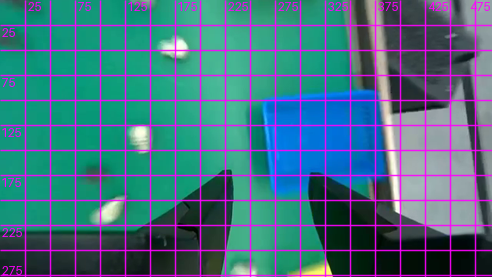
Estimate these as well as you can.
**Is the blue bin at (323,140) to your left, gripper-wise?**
no

